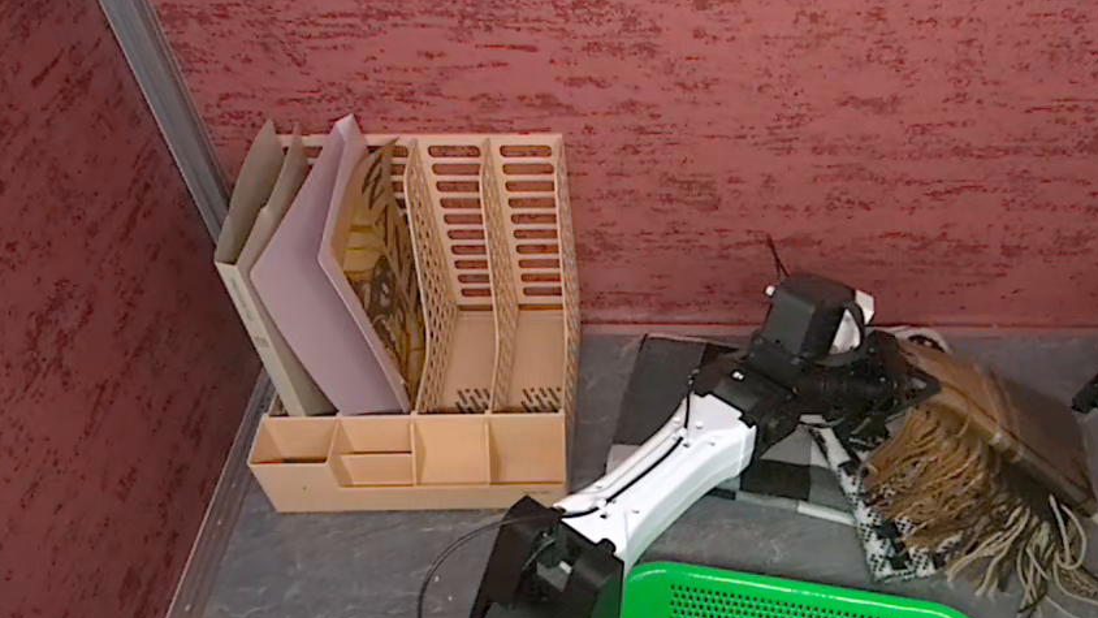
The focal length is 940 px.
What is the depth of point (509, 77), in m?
0.990
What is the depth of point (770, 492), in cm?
104.9
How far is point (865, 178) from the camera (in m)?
1.090
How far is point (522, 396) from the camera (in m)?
1.154
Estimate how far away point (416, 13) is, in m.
0.934
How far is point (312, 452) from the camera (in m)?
1.013
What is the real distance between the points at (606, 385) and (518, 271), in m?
0.185
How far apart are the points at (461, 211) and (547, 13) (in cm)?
27.4
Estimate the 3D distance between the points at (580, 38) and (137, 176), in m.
0.474
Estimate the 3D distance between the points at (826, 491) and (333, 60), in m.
0.689
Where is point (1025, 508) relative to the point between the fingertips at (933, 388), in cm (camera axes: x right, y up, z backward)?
9.9, -12.1, -2.0
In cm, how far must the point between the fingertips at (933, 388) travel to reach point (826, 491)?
18.0
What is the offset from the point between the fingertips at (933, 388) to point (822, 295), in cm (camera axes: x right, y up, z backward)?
-13.3, 7.2, 15.6
